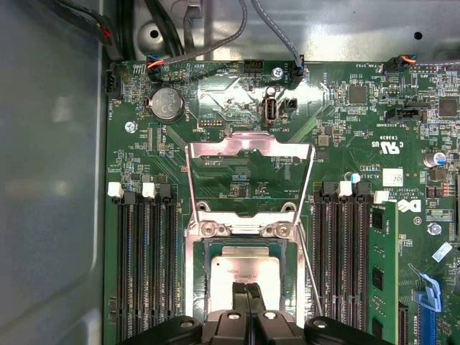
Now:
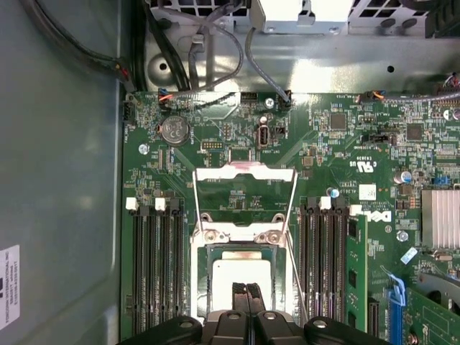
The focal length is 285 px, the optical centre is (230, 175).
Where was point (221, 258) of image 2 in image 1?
[220, 254]
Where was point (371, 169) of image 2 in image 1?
[397, 151]
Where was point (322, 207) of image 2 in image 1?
[341, 194]
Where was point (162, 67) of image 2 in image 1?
[153, 35]
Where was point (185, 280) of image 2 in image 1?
[178, 281]
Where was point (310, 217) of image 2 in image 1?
[326, 206]
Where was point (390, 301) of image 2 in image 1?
[421, 306]
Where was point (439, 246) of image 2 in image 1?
out of view
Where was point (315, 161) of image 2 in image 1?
[332, 141]
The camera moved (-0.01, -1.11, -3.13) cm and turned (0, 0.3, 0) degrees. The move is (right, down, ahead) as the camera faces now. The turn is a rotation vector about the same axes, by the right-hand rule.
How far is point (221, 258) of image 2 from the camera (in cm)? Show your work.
In image 1: (220, 254)
Lens distortion: small
With the camera's turn undone = (220, 254) rotated by (0, -0.3, 0) degrees = (219, 254)
Disparity in y = 254 − 258 = -4 px, too small to triangulate
Estimated depth ≈ 20.6 cm
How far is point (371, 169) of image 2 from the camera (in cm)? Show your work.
In image 1: (397, 151)
Lens distortion: small
With the camera's turn undone = (397, 151) rotated by (0, -0.3, 0) degrees = (395, 151)
Disparity in x = 395 − 371 = 24 px
Pixels from centre = 395 − 230 = 165 px
Depth = (focal length × move right − pixels from centre × move ahead) / disparity = (285 × (-0.01) − 165 × (-3.13)) / 24 = (-2.85 − (-516.45)) / 24 = 513.6 / 24 = 21.4 cm
